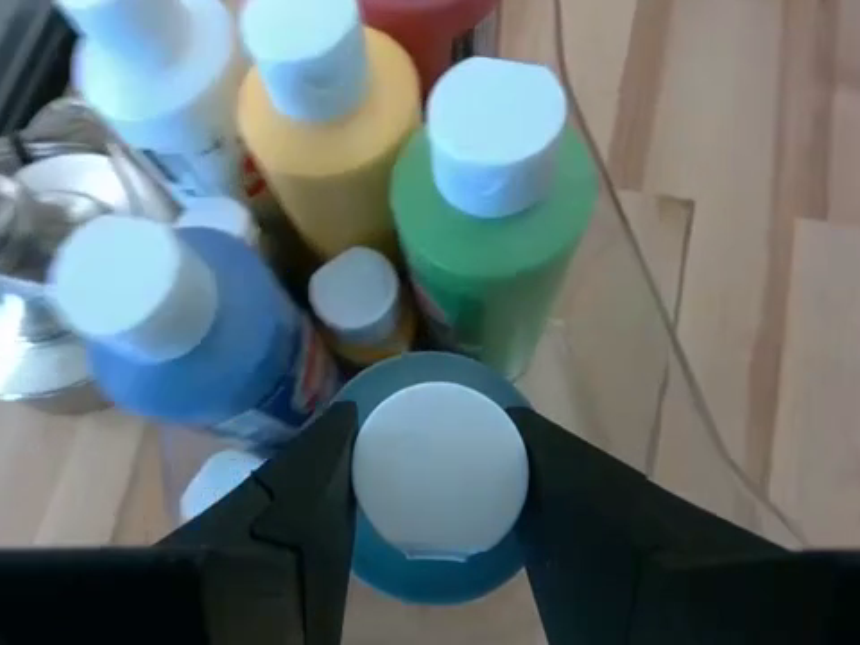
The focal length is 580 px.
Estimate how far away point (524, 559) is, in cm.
9.5
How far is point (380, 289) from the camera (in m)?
0.175
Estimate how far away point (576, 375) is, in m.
0.262
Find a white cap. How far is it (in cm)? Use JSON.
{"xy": [498, 101], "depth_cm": 11.7}
